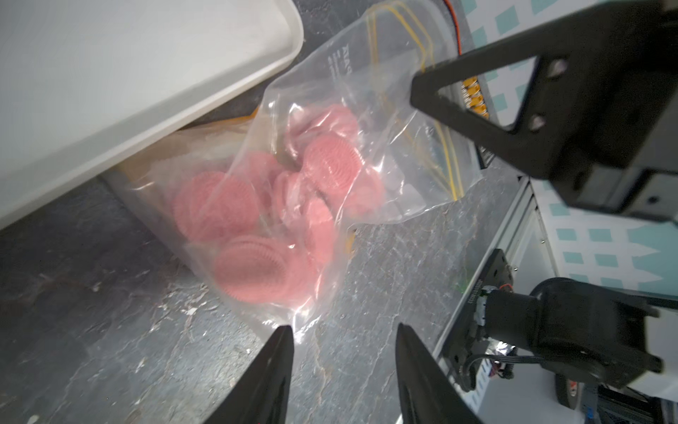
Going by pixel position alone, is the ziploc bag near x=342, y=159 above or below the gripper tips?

Above.

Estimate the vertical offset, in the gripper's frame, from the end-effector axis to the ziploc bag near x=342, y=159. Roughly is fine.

4 cm up.

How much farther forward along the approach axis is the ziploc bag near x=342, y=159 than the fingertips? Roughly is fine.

10 cm forward.

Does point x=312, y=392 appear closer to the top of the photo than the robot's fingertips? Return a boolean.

False.

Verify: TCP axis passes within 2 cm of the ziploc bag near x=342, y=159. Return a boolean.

False

